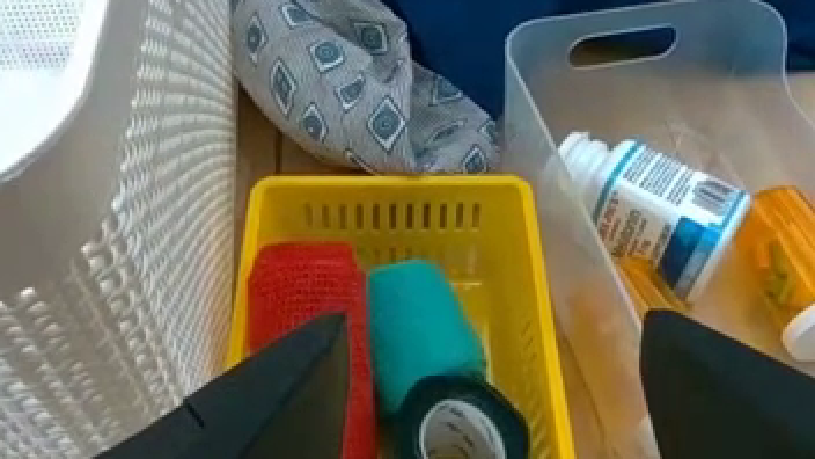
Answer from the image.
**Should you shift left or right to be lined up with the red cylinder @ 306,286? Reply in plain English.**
Should be left.

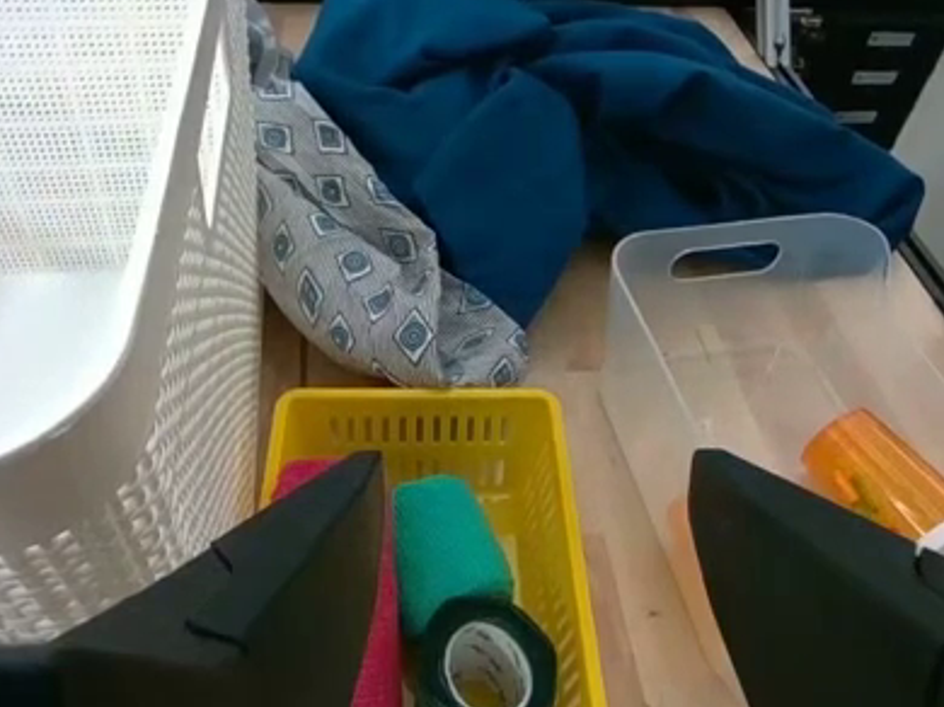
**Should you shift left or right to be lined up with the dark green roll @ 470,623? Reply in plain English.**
Should be left.

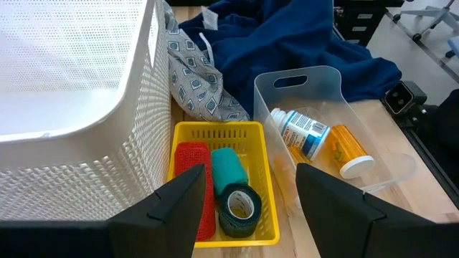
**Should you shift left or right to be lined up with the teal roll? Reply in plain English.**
Should be left.

